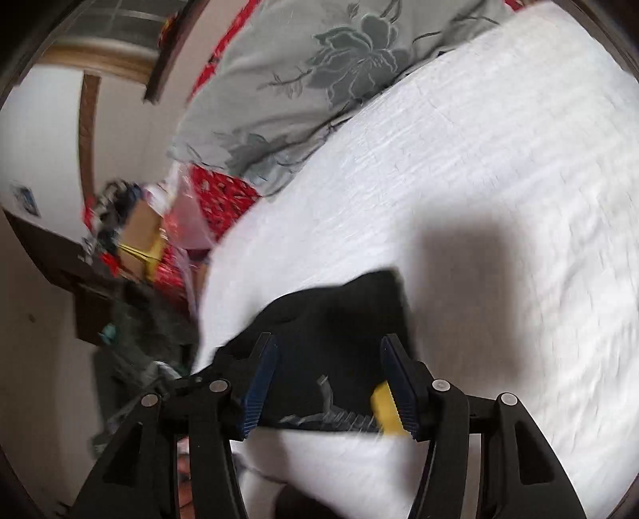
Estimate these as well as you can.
(1) From where the camera stands, is point column 258, row 364 or point column 313, row 226 closer? Reply in plain English.
Solution: Point column 258, row 364, it seems.
(2) What's the camera depth reading for point column 195, row 337? Measure in inches. Round it. Reply in plain English.
Solution: That's 26 inches.
(3) Depth estimate for point column 164, row 286, please. Measure in inches. Round it. Reply in plain English.
Solution: I'd estimate 36 inches.
(4) Give me the range from the camera to point column 463, row 320. Measure in inches. Round it. Reply in plain English.
Solution: About 6 inches from the camera.
